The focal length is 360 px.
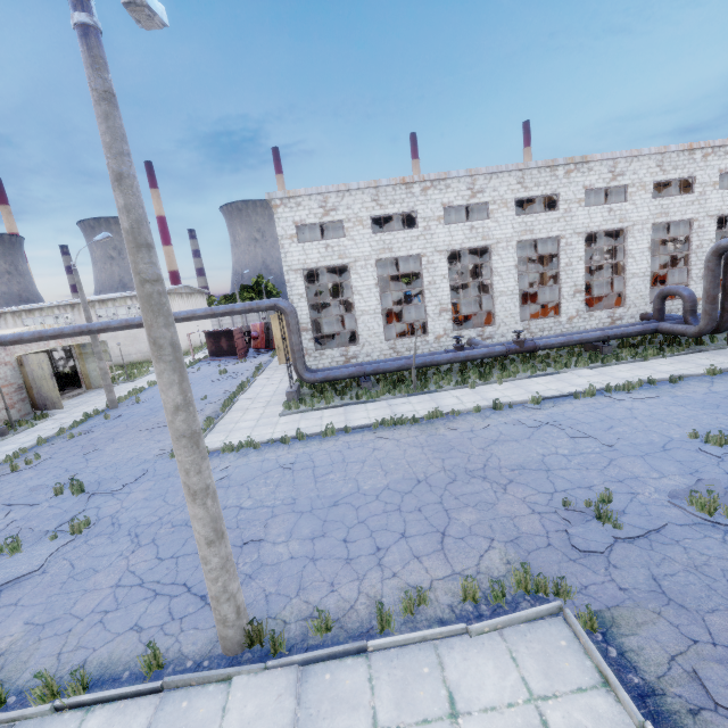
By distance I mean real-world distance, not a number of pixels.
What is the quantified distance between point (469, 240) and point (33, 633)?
23.9 metres

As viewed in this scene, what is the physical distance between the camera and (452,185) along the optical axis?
21938mm

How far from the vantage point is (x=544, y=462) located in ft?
32.8

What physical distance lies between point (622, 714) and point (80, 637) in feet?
27.3

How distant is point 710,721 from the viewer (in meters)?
4.13

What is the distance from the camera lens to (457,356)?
63.6 ft

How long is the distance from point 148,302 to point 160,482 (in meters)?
9.43

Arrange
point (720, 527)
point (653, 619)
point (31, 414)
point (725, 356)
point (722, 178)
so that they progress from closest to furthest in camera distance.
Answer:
point (653, 619) → point (720, 527) → point (725, 356) → point (31, 414) → point (722, 178)

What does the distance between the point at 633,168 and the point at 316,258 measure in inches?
804

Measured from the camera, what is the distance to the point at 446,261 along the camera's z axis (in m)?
22.8

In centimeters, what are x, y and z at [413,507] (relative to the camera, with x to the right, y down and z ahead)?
(119, 347, 877)

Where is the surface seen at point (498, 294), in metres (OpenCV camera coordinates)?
(8.68, -4.51, 23.45)

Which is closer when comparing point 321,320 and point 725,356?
point 725,356

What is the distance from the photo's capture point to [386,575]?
22.5 feet

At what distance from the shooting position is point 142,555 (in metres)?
8.34

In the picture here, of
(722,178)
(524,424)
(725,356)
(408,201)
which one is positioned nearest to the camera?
(524,424)

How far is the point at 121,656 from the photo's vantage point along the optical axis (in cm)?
590

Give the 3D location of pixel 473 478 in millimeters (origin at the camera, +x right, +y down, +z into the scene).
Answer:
(2921, 3042, 9688)

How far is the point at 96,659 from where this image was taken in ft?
19.4

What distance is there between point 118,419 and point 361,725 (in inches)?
821

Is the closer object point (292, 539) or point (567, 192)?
point (292, 539)

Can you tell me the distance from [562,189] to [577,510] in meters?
21.7
